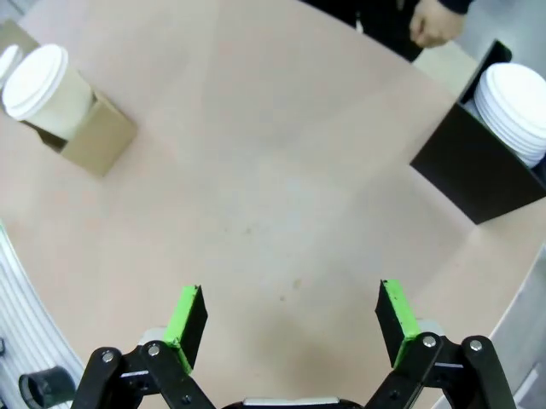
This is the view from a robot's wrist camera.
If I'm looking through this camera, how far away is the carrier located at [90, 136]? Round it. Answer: 32 centimetres
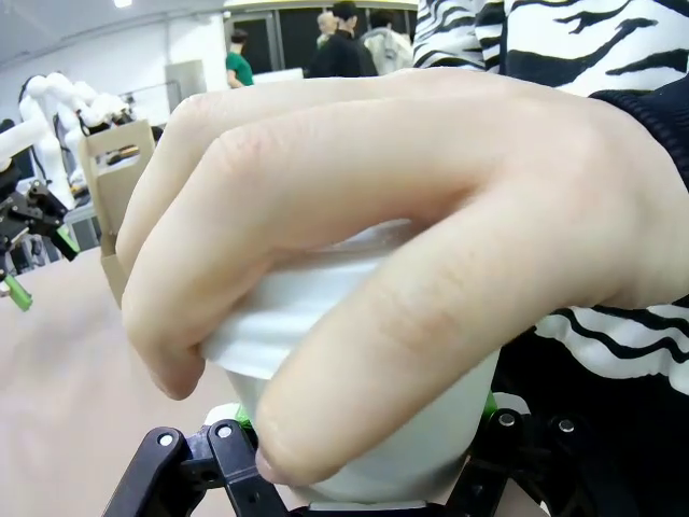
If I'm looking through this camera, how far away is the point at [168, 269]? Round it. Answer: 8 centimetres
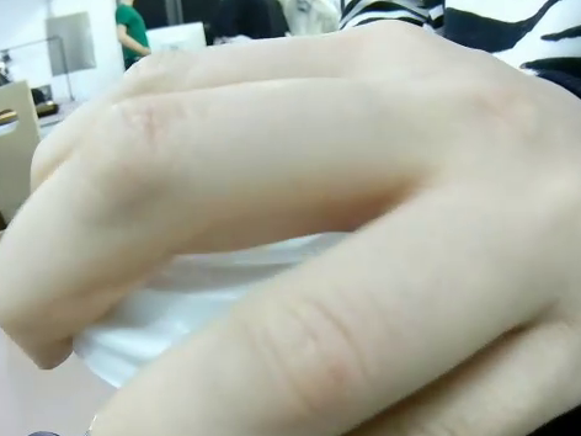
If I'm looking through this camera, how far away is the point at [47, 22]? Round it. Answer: 501 centimetres
